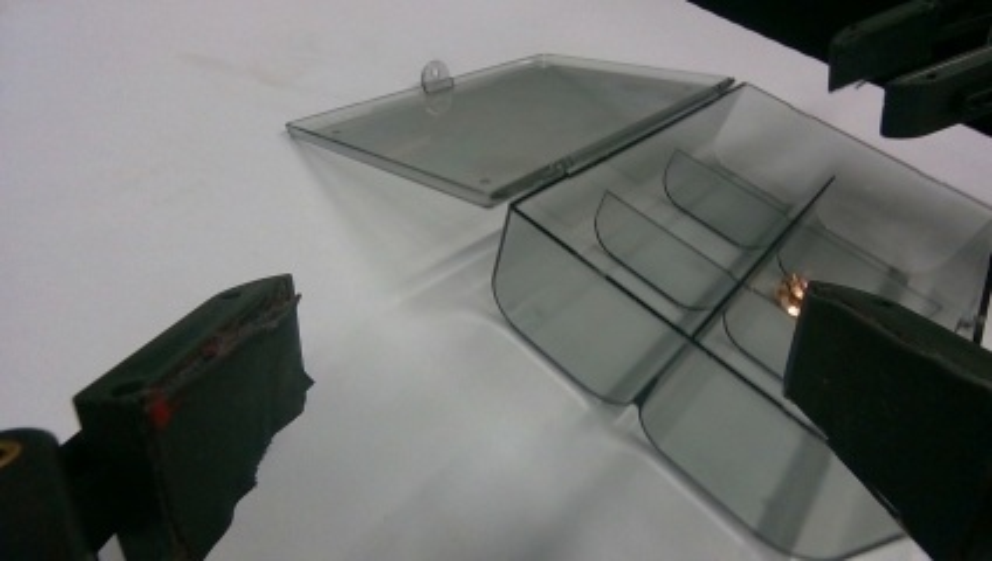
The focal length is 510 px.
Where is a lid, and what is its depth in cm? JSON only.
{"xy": [487, 134], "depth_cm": 25.4}
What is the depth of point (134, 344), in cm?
14.4
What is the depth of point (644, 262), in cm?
21.0
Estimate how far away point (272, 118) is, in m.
0.23
